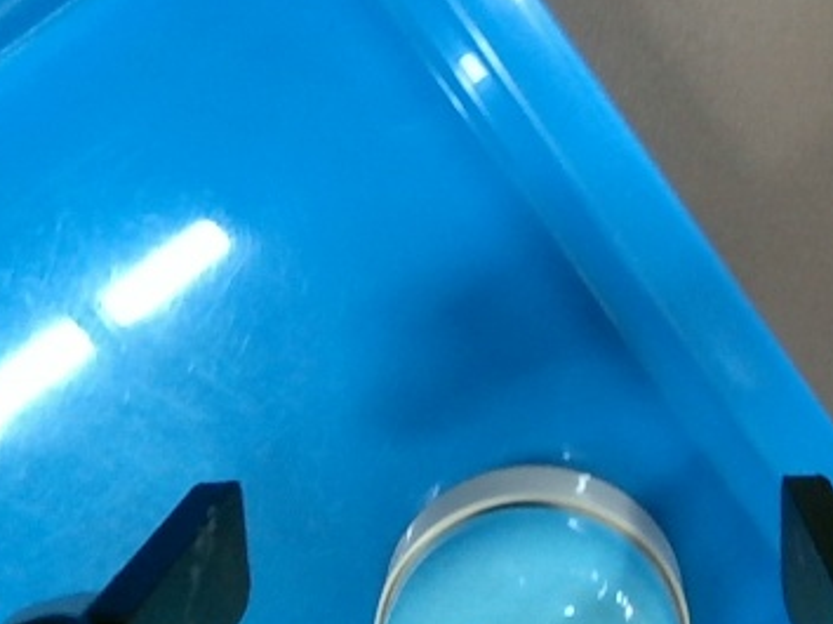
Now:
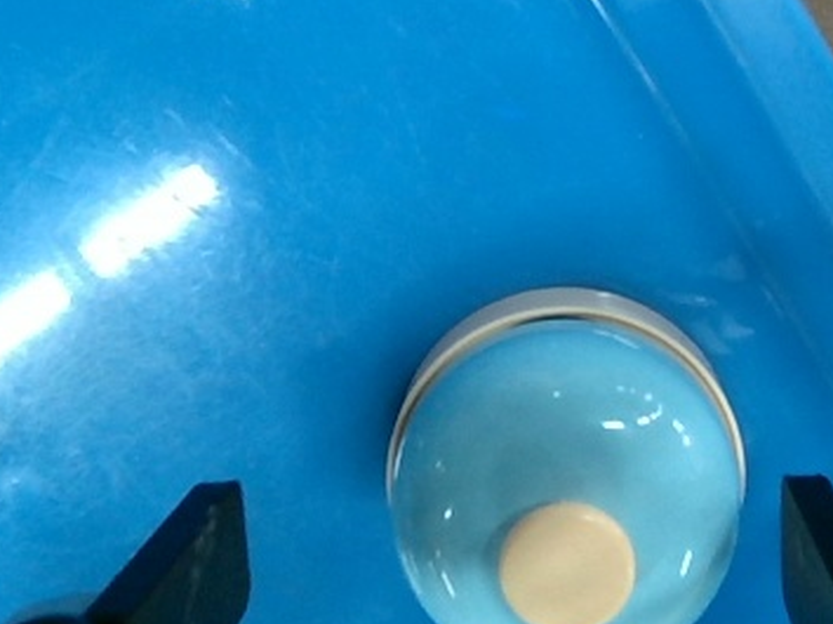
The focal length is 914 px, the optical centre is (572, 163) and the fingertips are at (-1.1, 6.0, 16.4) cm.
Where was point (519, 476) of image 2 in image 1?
out of view
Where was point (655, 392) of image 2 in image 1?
[601, 570]
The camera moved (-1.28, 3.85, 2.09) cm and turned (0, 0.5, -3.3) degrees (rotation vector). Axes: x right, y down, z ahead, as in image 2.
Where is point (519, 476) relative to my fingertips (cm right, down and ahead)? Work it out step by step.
Same point in image 1: out of view, so can't triangulate
Depth ≈ 13.9 cm
Right of the camera = (x - centre x) · depth / focal length = (519 - 572) · 13.9 / 914 = -0.8 cm
Down from the camera = (y - centre y) · depth / focal length = (476 - 163) · 13.9 / 914 = 4.8 cm
Offset = (right, down, depth) - fingertips = (-0.8, 4.8, 13.9) - (-1.1, 6.0, 16.4) = (0.3, -1.2, -2.5) cm
Between the fingers? maybe
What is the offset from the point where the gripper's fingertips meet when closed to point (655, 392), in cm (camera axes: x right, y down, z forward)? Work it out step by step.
Same point in image 1: (601, 570)
Lens distortion: small
Corrected for the turn = (601, 570) rotated by (0, -0.5, 3.3) degrees = (570, 571)
Parallax in y = 571 - 392 = 179 px
Pixels from centre = 571 - 163 = 408 px
Depth = (focal length · move down - pixels from centre · move ahead) / parallax = (914 · 3.85 - 408 · 2.09) / 179 = (3518.9 - 852.72) / 179 = 2666.18 / 179 = 14.9 cm
Right of the camera = (x - centre x) · depth / focal length = (655 - 572) · 14.9 / 914 = 1.4 cm
Down from the camera = (y - centre y) · depth / focal length = (392 - 163) · 14.9 / 914 = 3.7 cm
Offset = (right, down, depth) - fingertips = (1.4, 3.7, 14.9) - (-1.1, 6.0, 16.4) = (2.5, -2.3, -1.5) cm
Between the fingers? no
